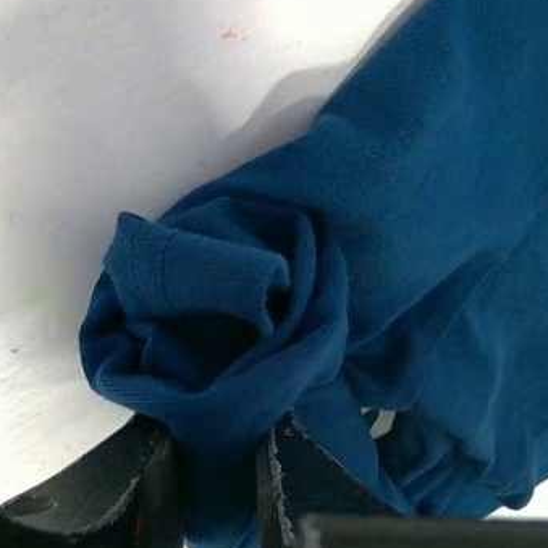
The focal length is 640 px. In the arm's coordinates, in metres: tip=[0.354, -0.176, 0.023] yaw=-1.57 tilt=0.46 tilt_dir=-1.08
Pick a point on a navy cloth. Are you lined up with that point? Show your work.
Navy cloth: pixel (508, 248)
Going straight down, the gripper lands at: (208, 355)
Error right in the picture: about 0.078 m
Error up in the picture: about 0.019 m
Picture right, in the arm's axes = (cos(yaw), sin(yaw)) = (cos(-1.57), sin(-1.57)) = (0.001, -1.000)
Picture up, in the arm's axes = (-sin(yaw), cos(yaw)) = (1.000, 0.001)
Move = error right * picture right + error up * picture up = 0.078 * (0.001, -1.000) + 0.019 * (1.000, 0.001) = (0.019, -0.078) m
Goal = tip + move = (0.354, -0.176) + (0.019, -0.078) = (0.373, -0.254) m
Distance to move = sqrt(0.019^2 + (-0.078)^2) = 0.080 m
Lined up (within 0.02 m)? 0.080 >= 0.02, so no
